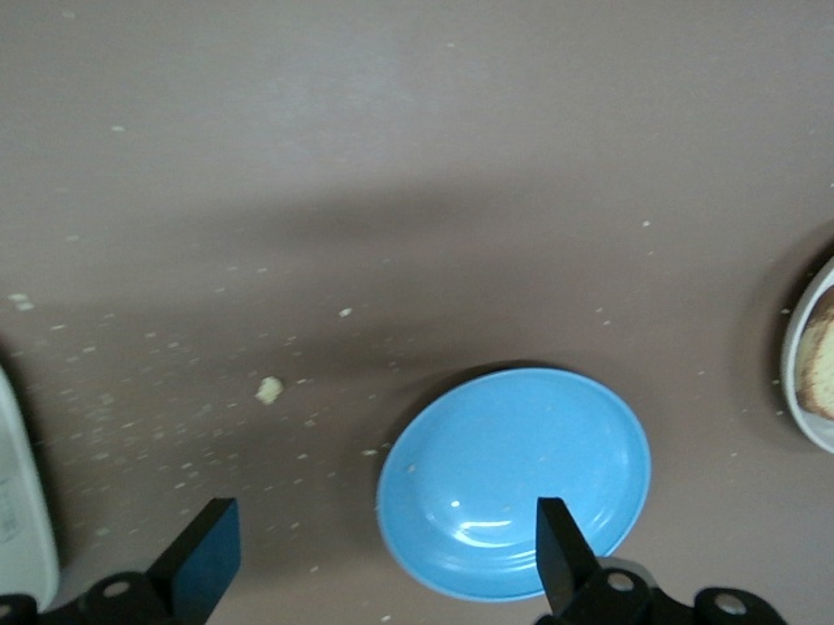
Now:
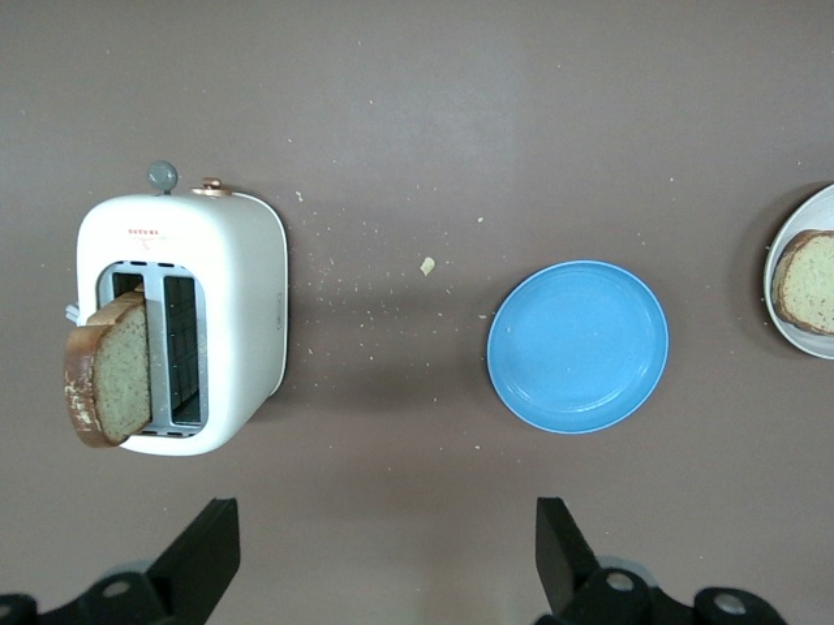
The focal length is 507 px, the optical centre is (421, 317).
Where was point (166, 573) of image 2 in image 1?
on the gripper
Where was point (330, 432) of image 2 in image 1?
out of view
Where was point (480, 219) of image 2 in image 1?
[345, 311]
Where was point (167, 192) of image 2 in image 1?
out of view
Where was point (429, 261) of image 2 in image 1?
[272, 382]
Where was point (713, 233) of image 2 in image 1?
[709, 298]
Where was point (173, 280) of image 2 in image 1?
out of view
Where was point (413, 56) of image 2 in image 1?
[183, 39]
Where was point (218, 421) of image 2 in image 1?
out of view
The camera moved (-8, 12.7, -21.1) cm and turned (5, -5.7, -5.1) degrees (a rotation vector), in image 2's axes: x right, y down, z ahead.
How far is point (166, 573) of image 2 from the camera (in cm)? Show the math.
In image 1: it moves with the camera, so can't triangulate
Depth by eye ≈ 11.3 cm
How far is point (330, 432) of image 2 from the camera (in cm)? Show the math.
In image 1: out of view, so can't triangulate
Depth by eye ≈ 60.2 cm
